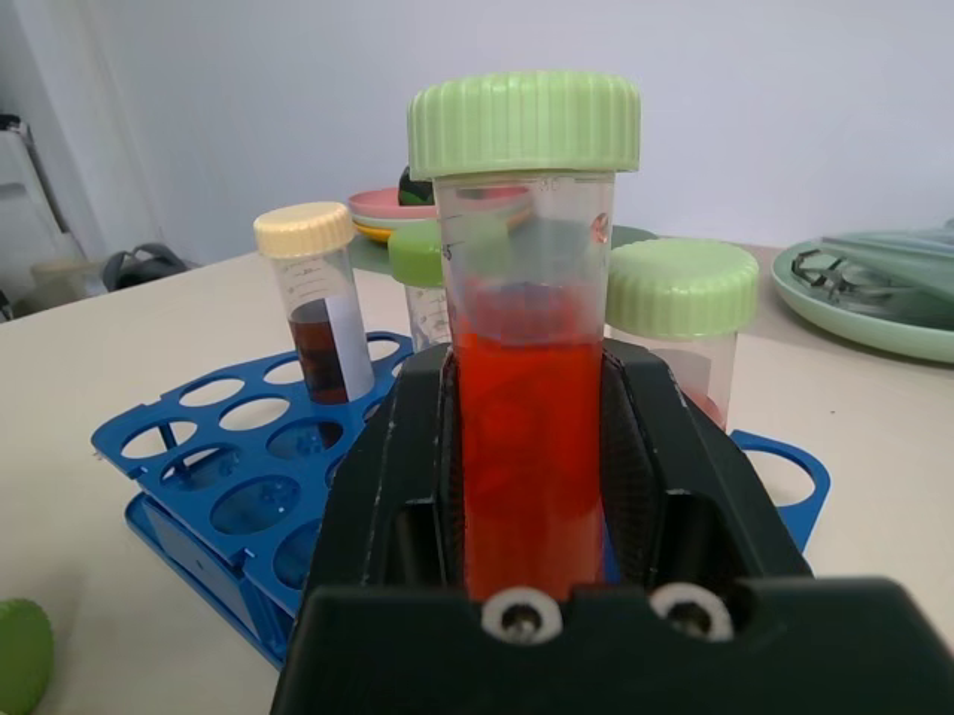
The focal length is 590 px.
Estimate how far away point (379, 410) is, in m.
0.078
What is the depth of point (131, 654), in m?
0.189
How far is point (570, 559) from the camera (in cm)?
10.0
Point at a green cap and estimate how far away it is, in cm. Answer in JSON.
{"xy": [509, 119], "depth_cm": 7.1}
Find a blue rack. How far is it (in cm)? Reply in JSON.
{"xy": [230, 505], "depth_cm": 19.0}
